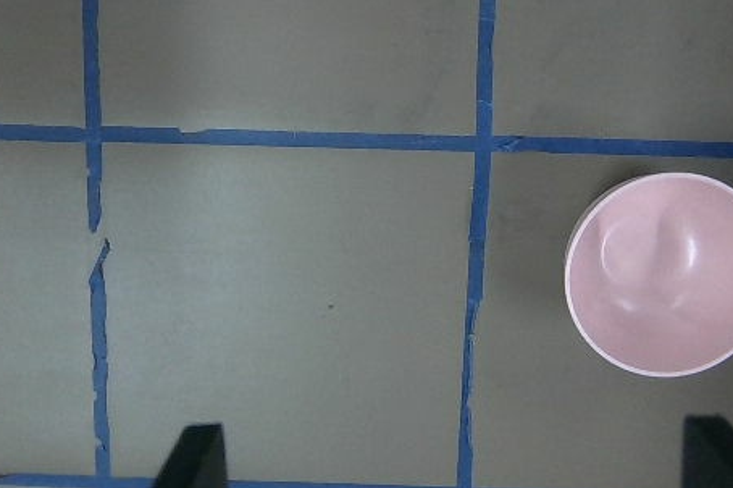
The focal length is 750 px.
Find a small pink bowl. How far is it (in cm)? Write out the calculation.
Pixel: (669, 273)
Opposite edges: (670, 173), (670, 377)
Apparent span = 377 - 173 = 204 px
Physical span ≈ 11.8 cm
Depth = focal length · physical span / apparent span = 750 · 11.8 / 204 = 43.4 cm
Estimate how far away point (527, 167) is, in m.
0.47
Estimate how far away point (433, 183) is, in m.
0.47
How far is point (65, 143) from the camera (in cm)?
46.5
